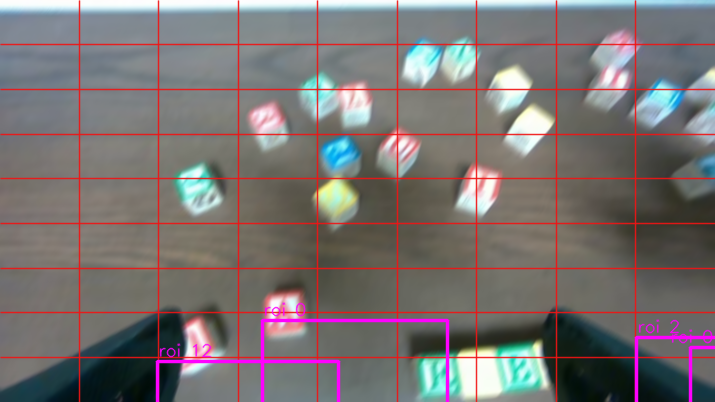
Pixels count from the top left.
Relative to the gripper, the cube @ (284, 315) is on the left.
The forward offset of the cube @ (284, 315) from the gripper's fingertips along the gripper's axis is 14.5 centimeters.
